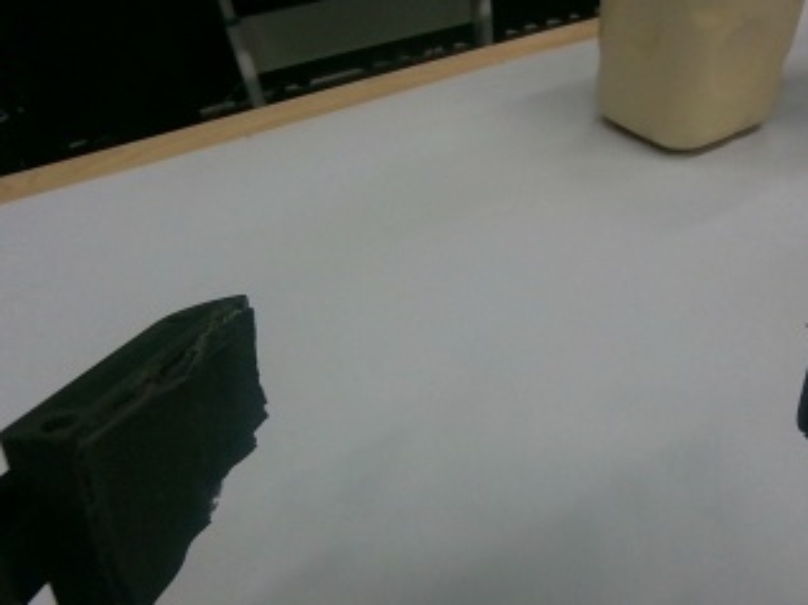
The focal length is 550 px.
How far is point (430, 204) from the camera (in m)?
0.289
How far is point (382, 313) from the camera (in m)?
0.229
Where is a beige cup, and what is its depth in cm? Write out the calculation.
Position in the image: (697, 49)
Endpoints: (600, 72), (781, 72)
Size in pixels = 781 − 600 = 181 px
Actual size ≈ 9.6 cm
Depth = focal length × actual size / size in pixels = 550 × 9.6 / 181 = 29.2 cm
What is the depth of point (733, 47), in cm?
26.8
